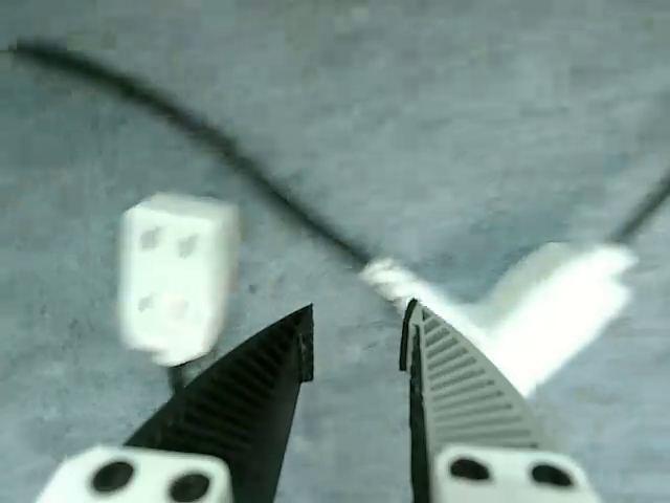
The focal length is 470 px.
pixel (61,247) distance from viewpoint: 16.3 cm
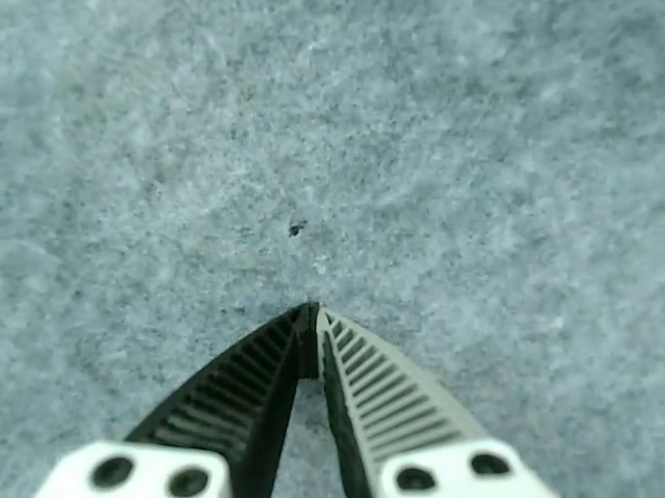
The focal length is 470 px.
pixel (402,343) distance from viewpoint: 13.3 cm
